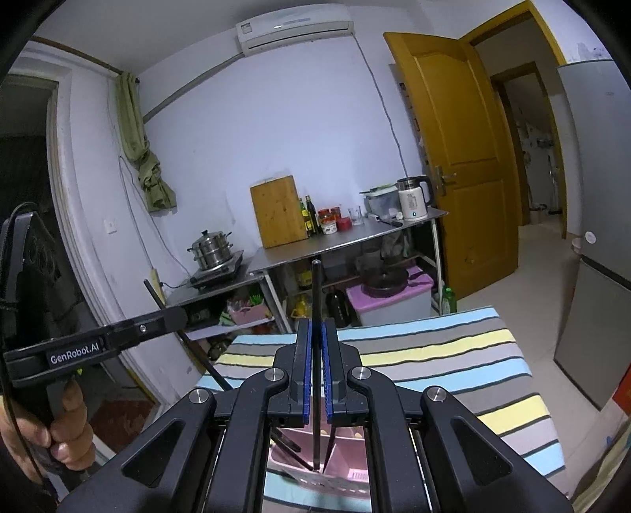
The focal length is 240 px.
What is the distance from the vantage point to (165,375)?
3.801 ft

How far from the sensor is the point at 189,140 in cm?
141.8

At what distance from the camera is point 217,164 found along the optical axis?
150.2 cm

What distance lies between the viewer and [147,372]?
3.442 ft

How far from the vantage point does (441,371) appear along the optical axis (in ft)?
1.223

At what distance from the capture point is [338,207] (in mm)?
1638

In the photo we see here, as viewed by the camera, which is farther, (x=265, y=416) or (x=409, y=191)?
(x=409, y=191)

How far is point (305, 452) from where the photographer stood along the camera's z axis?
24.6cm

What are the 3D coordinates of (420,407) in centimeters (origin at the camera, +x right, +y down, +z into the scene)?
(3.4, 4.5, 6.2)

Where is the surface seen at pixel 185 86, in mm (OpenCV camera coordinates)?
(-959, -1334, 1261)

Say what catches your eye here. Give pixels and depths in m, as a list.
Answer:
- steamer pot [213,248]: 1.357 m
- cutting board [278,215]: 1.585 m
- steel counter [335,240]: 1.359 m
- kettle [412,197]: 1.208 m
- pink holder [355,472]: 0.244 m

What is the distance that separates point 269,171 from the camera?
1551mm

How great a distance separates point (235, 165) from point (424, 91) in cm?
135.4

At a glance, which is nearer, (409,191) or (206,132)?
(409,191)

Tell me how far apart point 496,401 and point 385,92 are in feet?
6.149

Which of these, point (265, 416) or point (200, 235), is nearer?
point (265, 416)

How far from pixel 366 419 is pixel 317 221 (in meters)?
1.586

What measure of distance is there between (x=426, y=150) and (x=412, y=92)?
378mm
